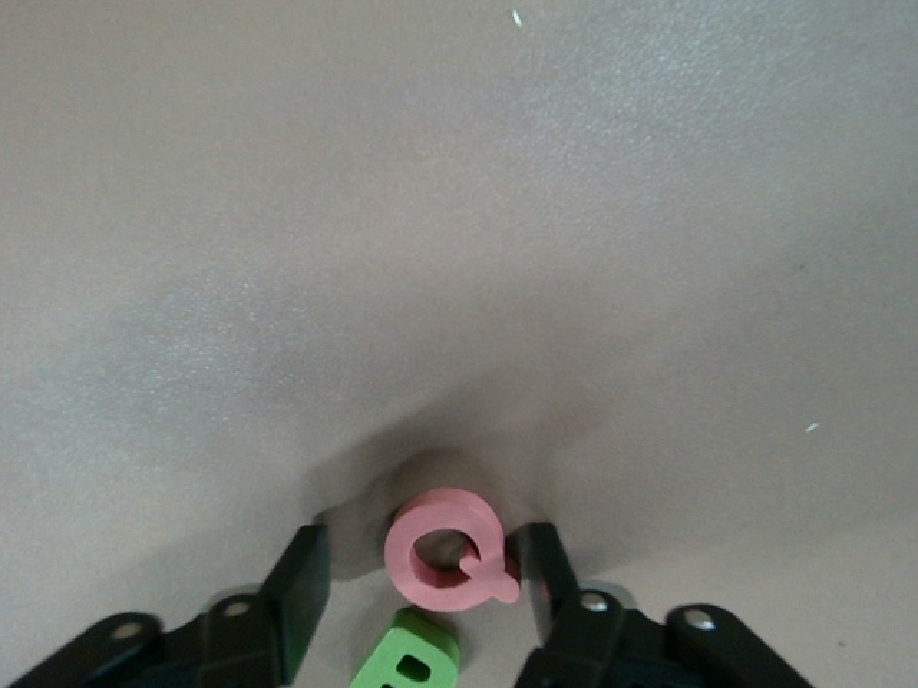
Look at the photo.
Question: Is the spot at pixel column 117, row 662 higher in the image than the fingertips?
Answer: no

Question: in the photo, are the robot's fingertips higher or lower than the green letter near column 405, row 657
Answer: higher

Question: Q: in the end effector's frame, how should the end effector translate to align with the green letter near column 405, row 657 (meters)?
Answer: left 0.006, down 0.030

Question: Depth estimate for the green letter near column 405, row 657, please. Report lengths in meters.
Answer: 0.160

